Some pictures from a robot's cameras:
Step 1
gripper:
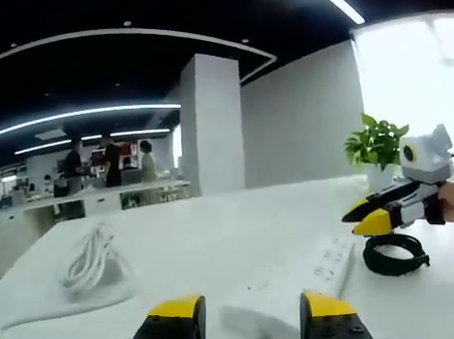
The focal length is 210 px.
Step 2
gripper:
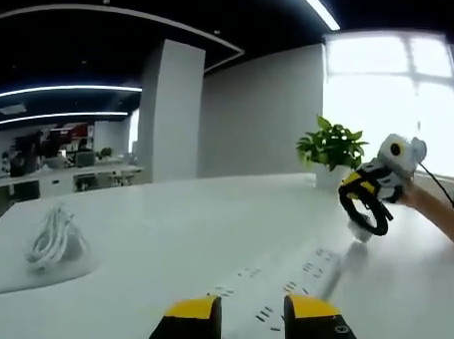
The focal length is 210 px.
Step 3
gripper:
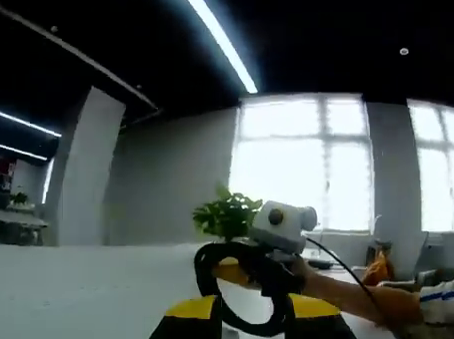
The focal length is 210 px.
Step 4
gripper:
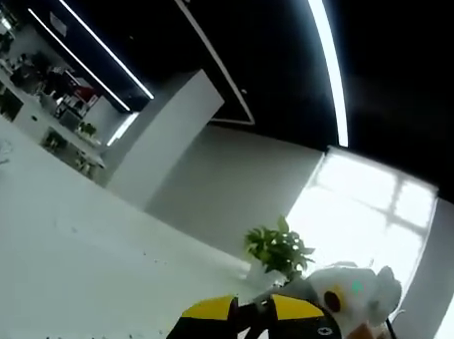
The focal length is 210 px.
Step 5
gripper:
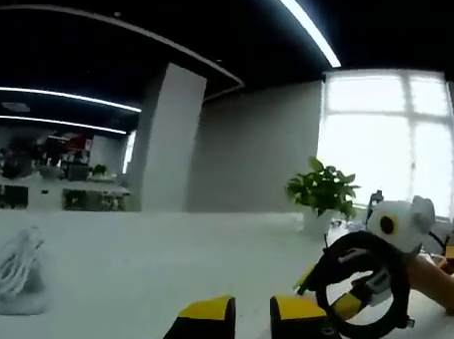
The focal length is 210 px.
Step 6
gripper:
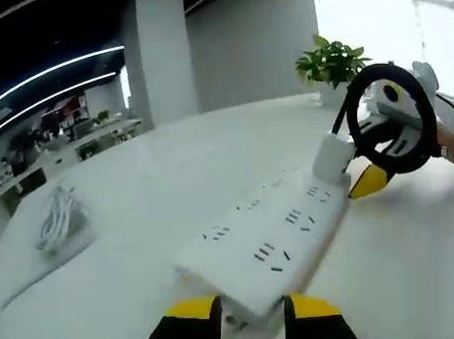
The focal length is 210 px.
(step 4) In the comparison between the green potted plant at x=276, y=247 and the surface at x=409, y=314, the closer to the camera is the green potted plant at x=276, y=247.
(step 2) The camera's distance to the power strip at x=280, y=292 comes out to 16.0cm.
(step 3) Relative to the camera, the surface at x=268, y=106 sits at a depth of 278.9cm.
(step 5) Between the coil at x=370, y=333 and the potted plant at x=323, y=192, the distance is 83.1cm.
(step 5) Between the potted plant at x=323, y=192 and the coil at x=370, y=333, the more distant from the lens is the potted plant.
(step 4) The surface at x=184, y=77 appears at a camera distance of 281.0cm.
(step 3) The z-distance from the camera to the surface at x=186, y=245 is 140.5cm.
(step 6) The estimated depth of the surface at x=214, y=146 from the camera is 48.2cm.
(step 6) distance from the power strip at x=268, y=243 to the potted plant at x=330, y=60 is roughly 94.6cm
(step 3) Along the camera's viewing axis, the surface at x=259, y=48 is 213.8cm out.
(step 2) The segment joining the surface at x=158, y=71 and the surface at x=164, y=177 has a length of 141.1cm.
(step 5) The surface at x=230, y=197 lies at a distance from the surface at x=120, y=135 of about 327.5cm.
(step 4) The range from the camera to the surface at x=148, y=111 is 269.4cm.
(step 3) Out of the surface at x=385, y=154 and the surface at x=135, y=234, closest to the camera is the surface at x=385, y=154.
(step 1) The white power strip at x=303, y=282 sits 16.6cm from the camera.
